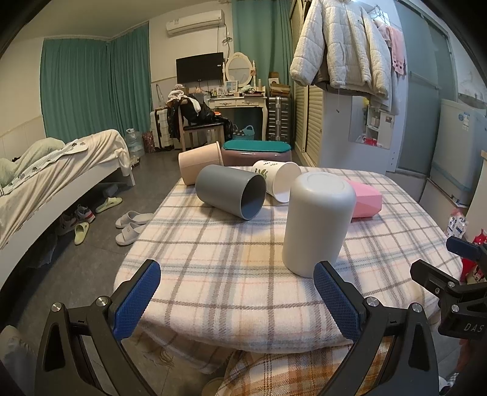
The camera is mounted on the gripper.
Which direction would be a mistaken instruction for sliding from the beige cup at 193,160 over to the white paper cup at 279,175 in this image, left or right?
left
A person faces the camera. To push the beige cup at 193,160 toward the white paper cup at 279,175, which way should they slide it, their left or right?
left
